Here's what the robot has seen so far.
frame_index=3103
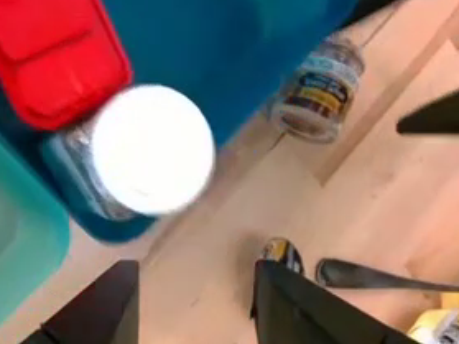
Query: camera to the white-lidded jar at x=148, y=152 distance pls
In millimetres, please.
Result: 180
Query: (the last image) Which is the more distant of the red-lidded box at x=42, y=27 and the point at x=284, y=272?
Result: red-lidded box at x=42, y=27
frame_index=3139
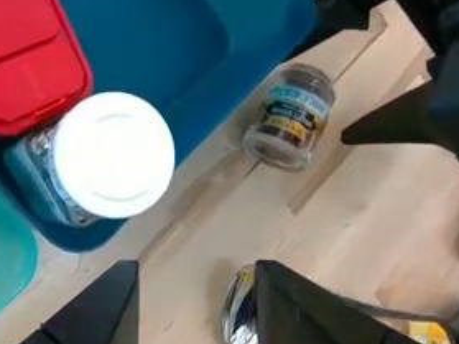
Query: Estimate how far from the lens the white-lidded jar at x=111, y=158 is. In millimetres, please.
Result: 178
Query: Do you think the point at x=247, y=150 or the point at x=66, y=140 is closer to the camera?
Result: point at x=66, y=140
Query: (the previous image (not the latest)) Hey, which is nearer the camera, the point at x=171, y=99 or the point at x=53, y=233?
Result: point at x=171, y=99
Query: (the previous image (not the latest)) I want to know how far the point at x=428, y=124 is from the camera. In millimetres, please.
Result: 329
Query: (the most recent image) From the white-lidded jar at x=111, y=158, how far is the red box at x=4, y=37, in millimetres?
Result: 61
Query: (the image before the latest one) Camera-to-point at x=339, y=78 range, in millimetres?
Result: 310
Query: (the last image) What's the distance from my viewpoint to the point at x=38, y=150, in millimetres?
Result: 189
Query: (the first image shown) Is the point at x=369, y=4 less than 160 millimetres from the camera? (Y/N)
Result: N
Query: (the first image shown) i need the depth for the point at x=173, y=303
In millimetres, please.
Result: 302
